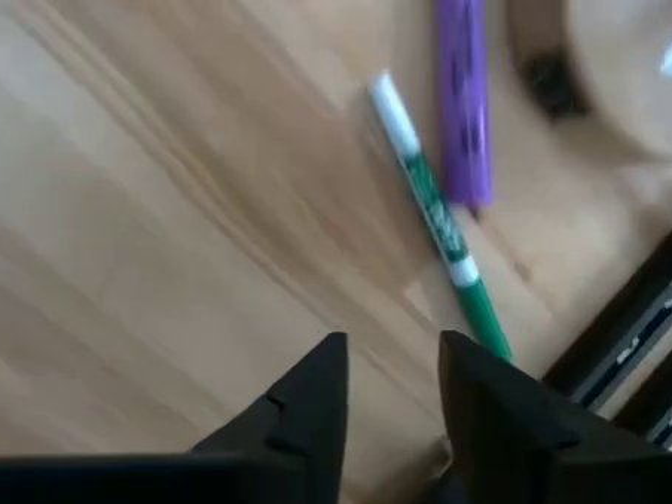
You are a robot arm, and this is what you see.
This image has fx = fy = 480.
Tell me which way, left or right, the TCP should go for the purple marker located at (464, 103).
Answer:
Right
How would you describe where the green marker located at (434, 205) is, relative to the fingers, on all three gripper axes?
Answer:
0.9 in right, 0.4 in up, 3.9 in forward
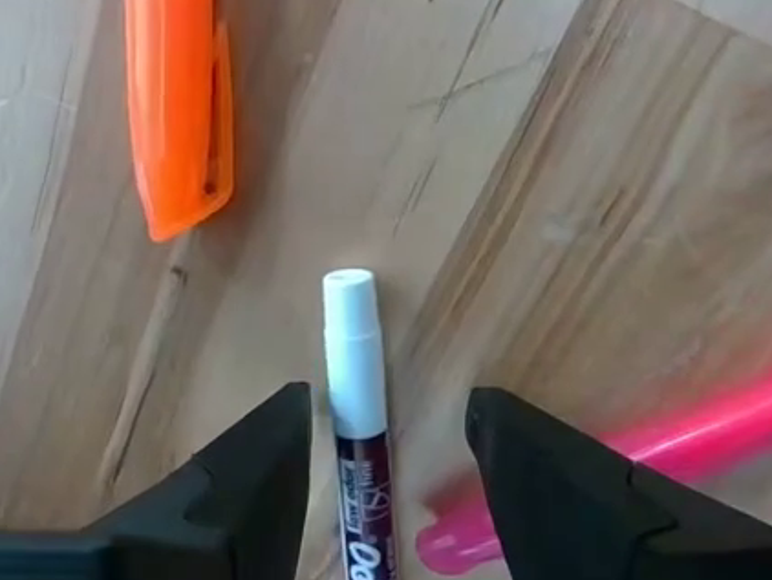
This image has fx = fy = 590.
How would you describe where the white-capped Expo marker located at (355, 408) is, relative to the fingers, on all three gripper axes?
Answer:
0.4 in left, 0.2 in up, 0.3 in back
